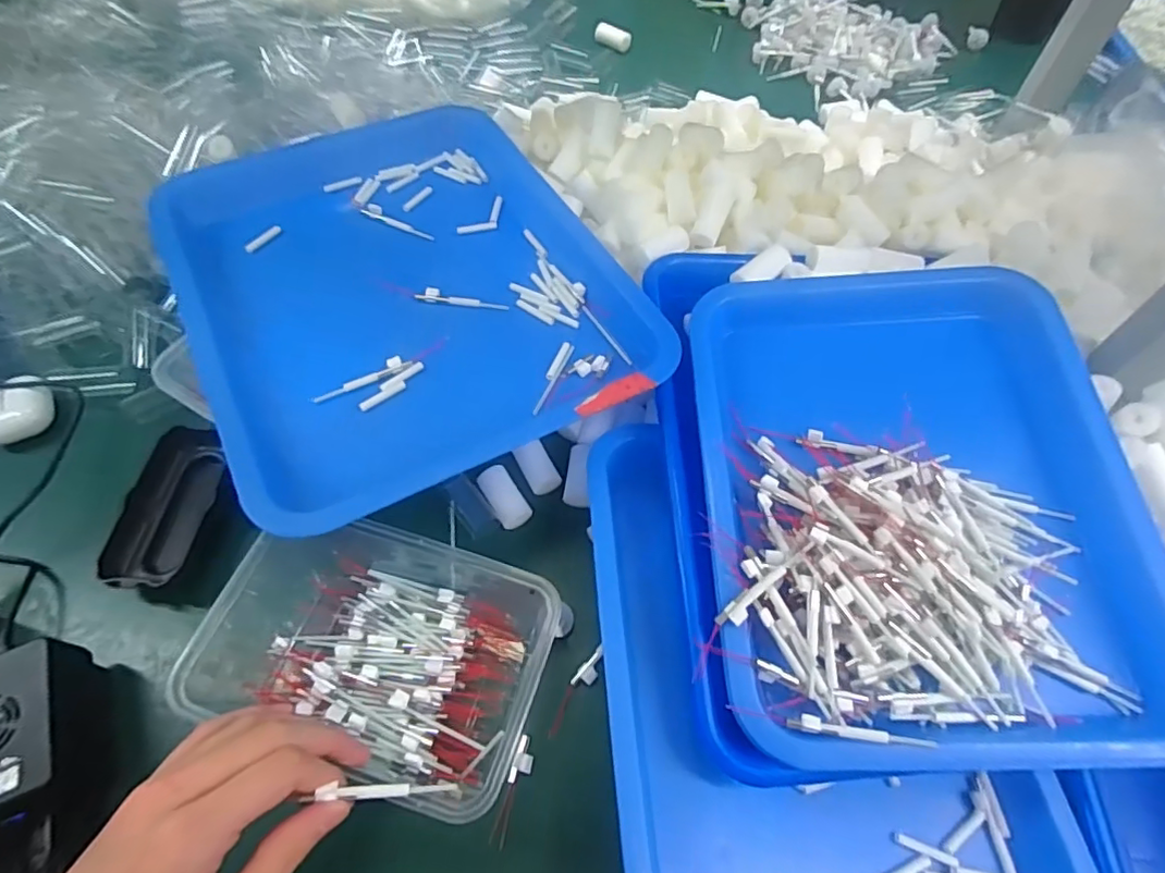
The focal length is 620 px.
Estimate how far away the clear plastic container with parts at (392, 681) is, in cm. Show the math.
Endpoints: (210, 607), (525, 735)
Physical span ~ 18.9 cm
Apparent span = sqrt((525 - 210)**2 + (735 - 607)**2) = 340 px
Distance = focal length * physical span / apparent span = 620 * 18.9 / 340 = 34.5 cm
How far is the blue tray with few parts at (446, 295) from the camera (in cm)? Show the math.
Endpoints: (230, 475), (670, 325)
Physical span ~ 32.7 cm
Apparent span = sqrt((670 - 230)**2 + (475 - 325)**2) = 465 px
Distance = focal length * physical span / apparent span = 620 * 32.7 / 465 = 43.6 cm
